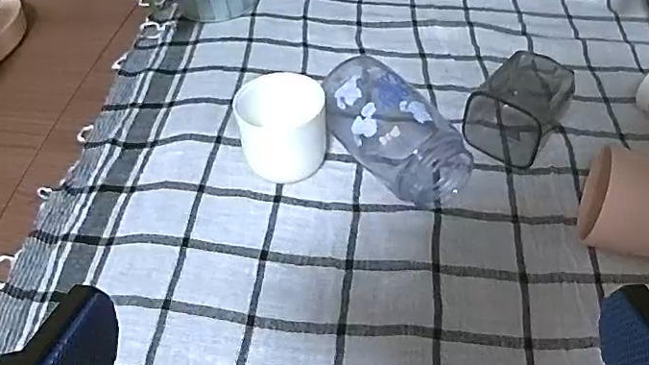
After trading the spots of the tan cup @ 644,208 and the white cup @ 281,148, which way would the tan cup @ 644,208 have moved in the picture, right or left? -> Left
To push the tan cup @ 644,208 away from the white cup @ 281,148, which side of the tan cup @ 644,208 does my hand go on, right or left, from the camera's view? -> Left
